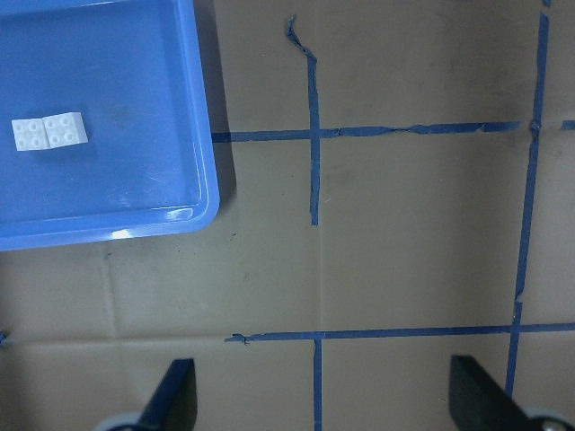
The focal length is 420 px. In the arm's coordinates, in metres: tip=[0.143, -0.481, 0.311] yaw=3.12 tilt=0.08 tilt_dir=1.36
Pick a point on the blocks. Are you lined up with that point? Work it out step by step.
Blocks: at (49, 132)
Where the gripper would land: (304, 219)
Error right in the image ≈ -0.265 m
Error up in the image ≈ 0.101 m
Image right, in the arm's axes = (cos(yaw), sin(yaw)) = (cos(3.12), sin(3.12)) = (-1.000, 0.022)
Image up, in the arm's axes = (-sin(yaw), cos(yaw)) = (-0.022, -1.000)
Move = error right × image right + error up × image up = -0.265 × (-1.000, 0.022) + 0.101 × (-0.022, -1.000) = (0.263, -0.107) m
Goal = tip + move = (0.143, -0.481) + (0.263, -0.107) = (0.406, -0.588) m
Length of the move = √(0.263² + (-0.107)²) = 0.284 m
Lined up (within 0.02 m)? 0.284 ≥ 0.02, so no
